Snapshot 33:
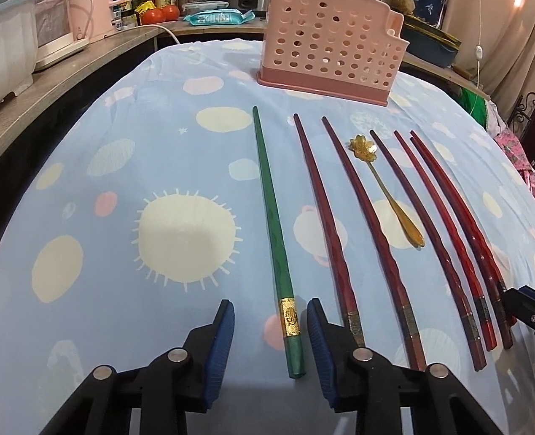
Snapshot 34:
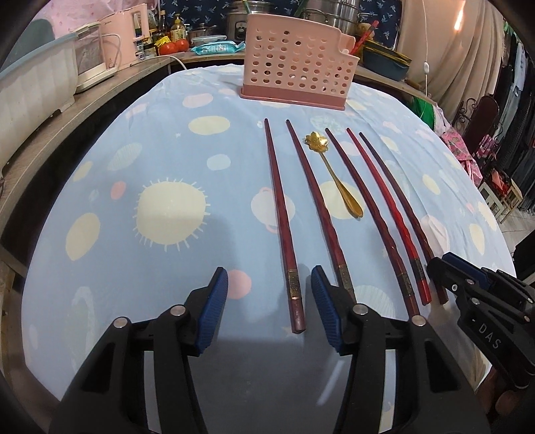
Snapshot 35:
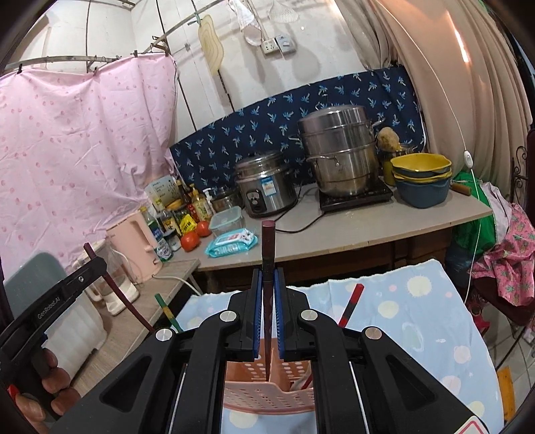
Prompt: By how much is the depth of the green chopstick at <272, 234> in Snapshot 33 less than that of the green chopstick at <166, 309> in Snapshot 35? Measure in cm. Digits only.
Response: 9.0

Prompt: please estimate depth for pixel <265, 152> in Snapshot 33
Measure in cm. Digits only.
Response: 20.5

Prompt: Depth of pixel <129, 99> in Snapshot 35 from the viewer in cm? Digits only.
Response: 78.3

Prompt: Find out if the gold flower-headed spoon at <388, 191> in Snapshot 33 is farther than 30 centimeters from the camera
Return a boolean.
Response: false

